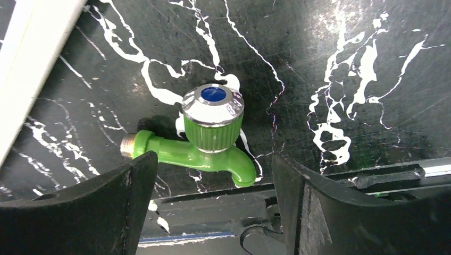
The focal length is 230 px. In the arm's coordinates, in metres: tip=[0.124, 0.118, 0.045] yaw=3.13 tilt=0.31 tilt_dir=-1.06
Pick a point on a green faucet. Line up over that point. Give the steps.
Green faucet: pixel (212, 144)
Where the gripper would land: (214, 153)
Offset right in the picture ≈ -0.001 m
Offset up in the picture ≈ 0.011 m
Picture right, in the arm's axes = (cos(yaw), sin(yaw)) = (cos(3.13), sin(3.13)) = (-1.000, 0.012)
Picture up, in the arm's axes = (-sin(yaw), cos(yaw)) = (-0.012, -1.000)
Move = offset right * picture right + offset up * picture up = -0.001 * (-1.000, 0.012) + 0.011 * (-0.012, -1.000) = (0.001, -0.011) m
Target = tip + move = (0.124, 0.118) + (0.001, -0.011) = (0.125, 0.107) m
Length of the move = sqrt(0.001^2 + (-0.011)^2) = 0.011 m
Lined up before moving (within 0.02 m)? 0.011 < 0.02, so yes
